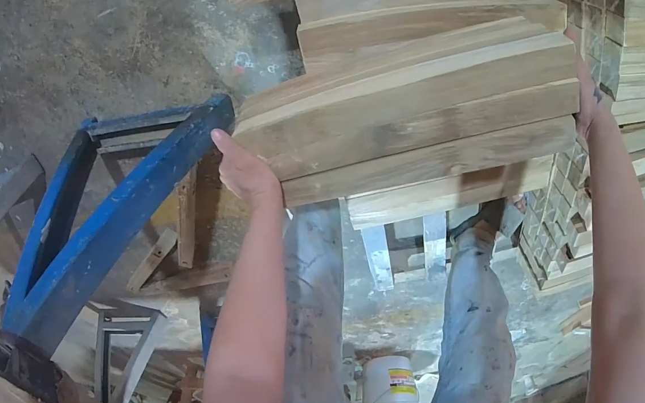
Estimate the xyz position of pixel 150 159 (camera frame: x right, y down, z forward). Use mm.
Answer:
(-298, -71, 555)

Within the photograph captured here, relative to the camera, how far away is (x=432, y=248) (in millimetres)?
910

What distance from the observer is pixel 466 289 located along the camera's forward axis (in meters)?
0.648

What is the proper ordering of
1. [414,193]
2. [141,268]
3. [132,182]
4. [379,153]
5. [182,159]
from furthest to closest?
[141,268]
[414,193]
[182,159]
[132,182]
[379,153]

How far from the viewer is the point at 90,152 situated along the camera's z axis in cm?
70.5

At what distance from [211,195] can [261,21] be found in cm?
50.8

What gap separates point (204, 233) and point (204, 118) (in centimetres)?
49.0

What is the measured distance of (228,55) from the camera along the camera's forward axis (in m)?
0.682

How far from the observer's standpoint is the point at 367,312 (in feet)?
4.435

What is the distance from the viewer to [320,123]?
0.416 metres

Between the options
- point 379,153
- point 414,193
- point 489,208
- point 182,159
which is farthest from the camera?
point 489,208

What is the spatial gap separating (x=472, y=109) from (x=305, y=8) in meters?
0.301

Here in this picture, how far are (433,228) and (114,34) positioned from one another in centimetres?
90.2

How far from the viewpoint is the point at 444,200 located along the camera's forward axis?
2.243ft

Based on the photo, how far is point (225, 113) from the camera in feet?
2.401

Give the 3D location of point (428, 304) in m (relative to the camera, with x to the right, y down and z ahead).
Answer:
(0.417, 0.407, 1.304)

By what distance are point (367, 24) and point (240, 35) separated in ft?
1.009

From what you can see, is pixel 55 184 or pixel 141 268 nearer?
pixel 55 184

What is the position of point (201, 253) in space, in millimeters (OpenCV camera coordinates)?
(-420, 181, 1159)

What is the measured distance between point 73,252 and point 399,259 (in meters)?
0.840

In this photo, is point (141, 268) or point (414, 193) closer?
point (414, 193)

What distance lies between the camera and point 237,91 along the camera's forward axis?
2.426 feet

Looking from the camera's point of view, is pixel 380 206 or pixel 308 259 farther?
pixel 380 206
